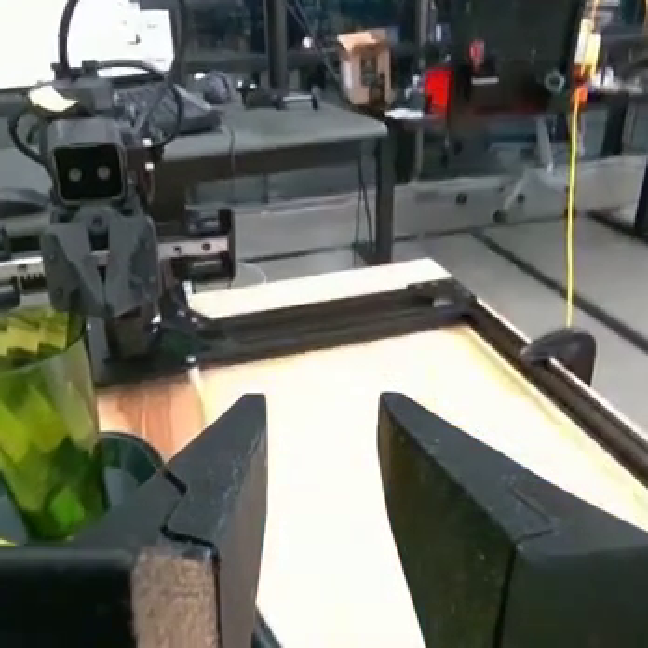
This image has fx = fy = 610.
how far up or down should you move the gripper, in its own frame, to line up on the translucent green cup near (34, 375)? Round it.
down: 11 centimeters
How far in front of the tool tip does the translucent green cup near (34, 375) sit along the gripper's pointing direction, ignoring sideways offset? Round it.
23 centimeters
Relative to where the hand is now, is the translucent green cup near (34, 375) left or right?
left
